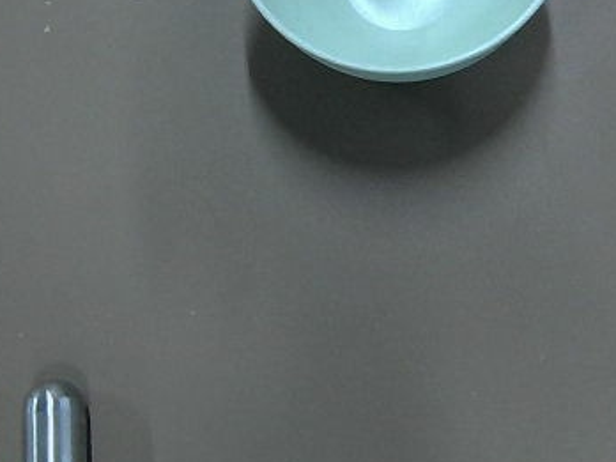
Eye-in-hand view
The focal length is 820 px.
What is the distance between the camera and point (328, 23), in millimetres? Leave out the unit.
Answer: 349
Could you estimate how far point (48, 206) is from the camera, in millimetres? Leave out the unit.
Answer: 373
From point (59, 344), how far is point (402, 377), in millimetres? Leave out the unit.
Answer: 148
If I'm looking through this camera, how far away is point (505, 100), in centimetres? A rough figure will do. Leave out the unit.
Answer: 35
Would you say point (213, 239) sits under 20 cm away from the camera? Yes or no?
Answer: No.
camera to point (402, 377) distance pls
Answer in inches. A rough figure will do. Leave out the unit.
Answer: 13
